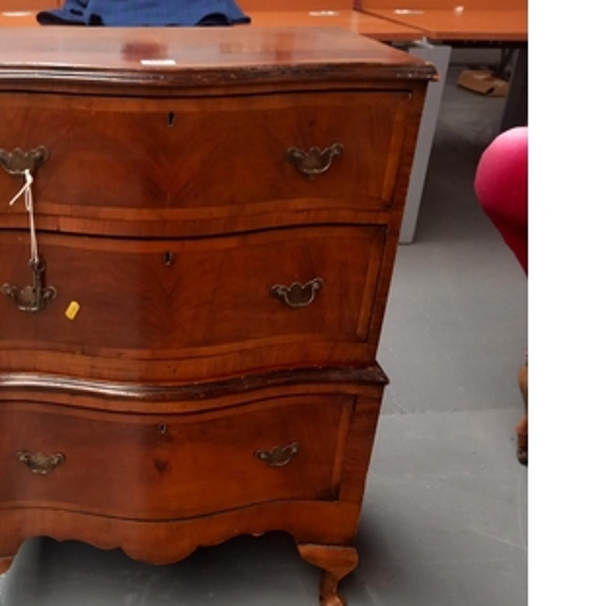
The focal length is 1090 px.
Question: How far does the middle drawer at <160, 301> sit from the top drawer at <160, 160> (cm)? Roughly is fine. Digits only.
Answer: 18

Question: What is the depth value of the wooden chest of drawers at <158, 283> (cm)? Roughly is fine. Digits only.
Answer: 134

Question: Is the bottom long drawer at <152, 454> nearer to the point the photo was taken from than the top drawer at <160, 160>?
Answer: Nope

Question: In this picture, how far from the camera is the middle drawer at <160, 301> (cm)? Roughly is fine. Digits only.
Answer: 135

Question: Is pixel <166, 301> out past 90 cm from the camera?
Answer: Yep

